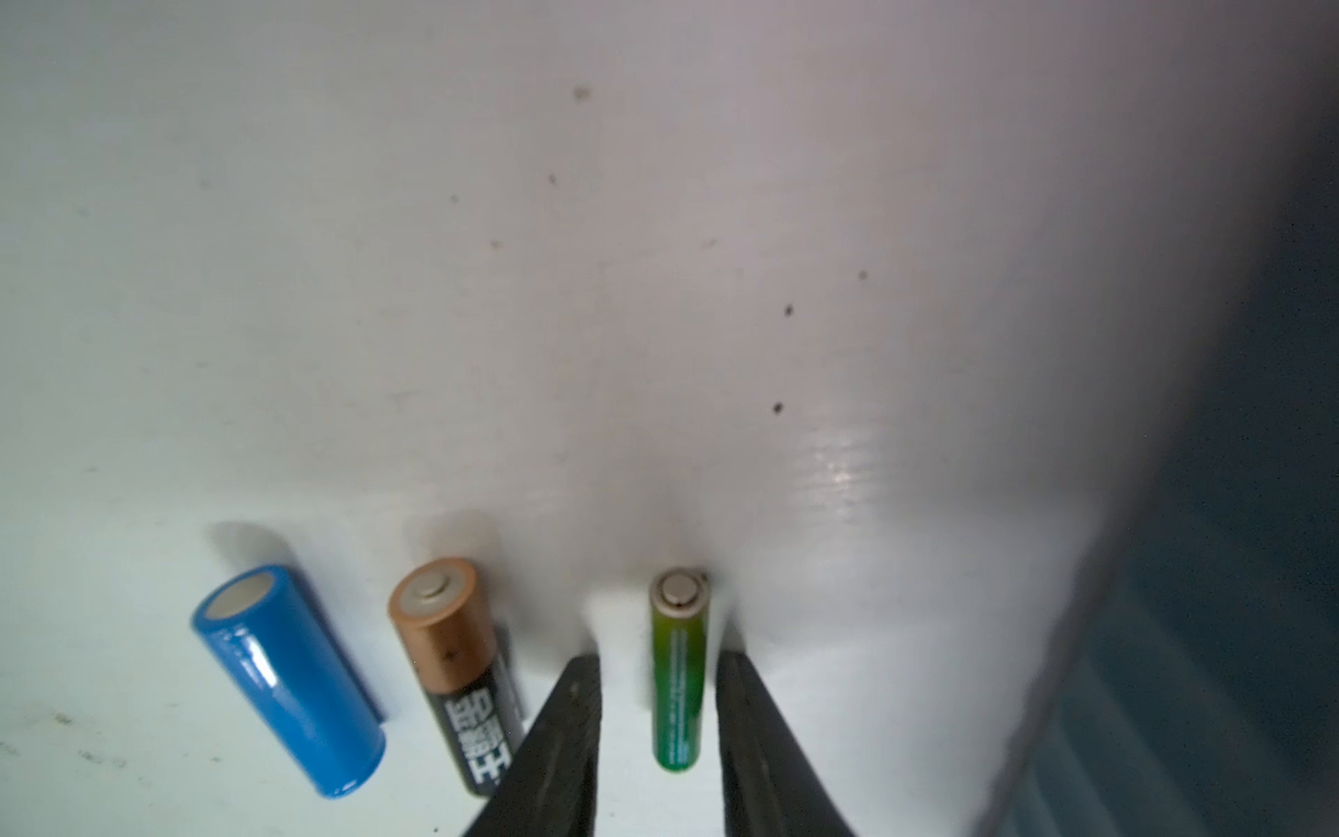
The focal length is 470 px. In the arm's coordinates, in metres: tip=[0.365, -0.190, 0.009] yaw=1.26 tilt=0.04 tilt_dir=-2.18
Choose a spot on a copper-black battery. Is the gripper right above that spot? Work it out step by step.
Copper-black battery: at (457, 667)
Going straight down, the gripper lands at: (664, 678)
Gap right in the picture ≈ -0.034 m
Gap up in the picture ≈ 0.017 m
Picture right, in the arm's axes = (cos(yaw), sin(yaw)) = (cos(1.26), sin(1.26)) = (0.306, 0.952)
Picture up, in the arm's axes = (-sin(yaw), cos(yaw)) = (-0.952, 0.306)
Move = gap right × picture right + gap up × picture up = -0.034 × (0.306, 0.952) + 0.017 × (-0.952, 0.306) = (-0.027, -0.027) m
Goal = tip + move = (0.365, -0.190) + (-0.027, -0.027) = (0.338, -0.217) m
Length of the move = √((-0.027)² + (-0.027)²) = 0.038 m
Lined up (within 0.02 m)? 0.038 ≥ 0.02, so no
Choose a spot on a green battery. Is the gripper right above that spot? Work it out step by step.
Green battery: at (680, 667)
Going straight down, the gripper lands at: (664, 678)
Gap right in the picture ≈ 0.003 m
Gap up in the picture ≈ 0.016 m
Picture right, in the arm's axes = (cos(yaw), sin(yaw)) = (cos(1.26), sin(1.26)) = (0.306, 0.952)
Picture up, in the arm's axes = (-sin(yaw), cos(yaw)) = (-0.952, 0.306)
Move = gap right × picture right + gap up × picture up = 0.003 × (0.306, 0.952) + 0.016 × (-0.952, 0.306) = (-0.014, 0.008) m
Goal = tip + move = (0.365, -0.190) + (-0.014, 0.008) = (0.351, -0.182) m
Length of the move = √((-0.014)² + 0.008²) = 0.016 m
Lined up (within 0.02 m)? 0.016 < 0.02, so yes
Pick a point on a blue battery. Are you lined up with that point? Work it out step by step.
Blue battery: at (290, 680)
Going straight down, the gripper lands at: (664, 678)
Gap right in the picture ≈ -0.066 m
Gap up in the picture ≈ 0.010 m
Picture right, in the arm's axes = (cos(yaw), sin(yaw)) = (cos(1.26), sin(1.26)) = (0.306, 0.952)
Picture up, in the arm's axes = (-sin(yaw), cos(yaw)) = (-0.952, 0.306)
Move = gap right × picture right + gap up × picture up = -0.066 × (0.306, 0.952) + 0.010 × (-0.952, 0.306) = (-0.030, -0.060) m
Goal = tip + move = (0.365, -0.190) + (-0.030, -0.060) = (0.335, -0.250) m
Length of the move = √((-0.030)² + (-0.060)²) = 0.067 m
Lined up (within 0.02 m)? 0.067 ≥ 0.02, so no
